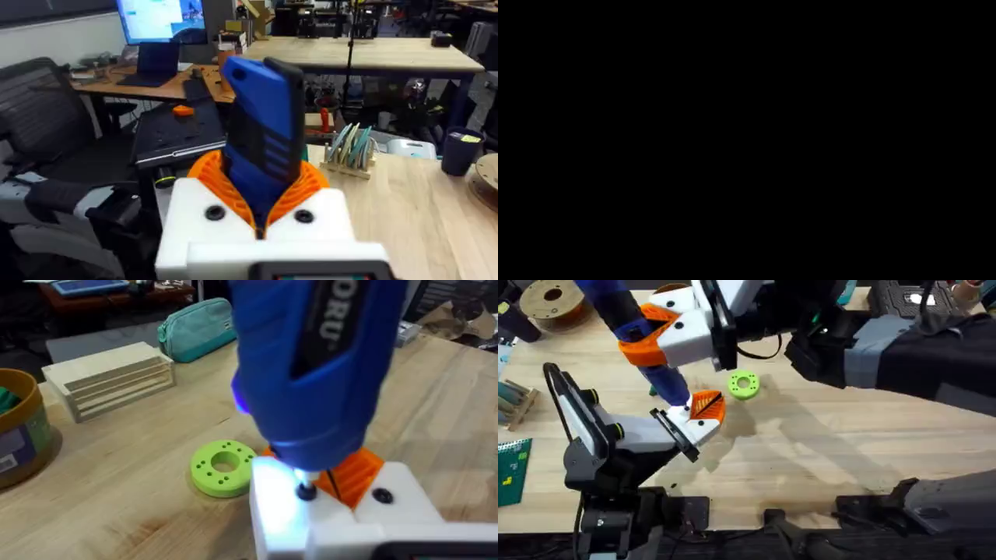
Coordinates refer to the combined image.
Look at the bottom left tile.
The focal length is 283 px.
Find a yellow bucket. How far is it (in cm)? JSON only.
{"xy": [16, 428], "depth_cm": 30.9}
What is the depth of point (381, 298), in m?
0.082
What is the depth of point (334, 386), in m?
0.095
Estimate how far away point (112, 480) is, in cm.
35.7
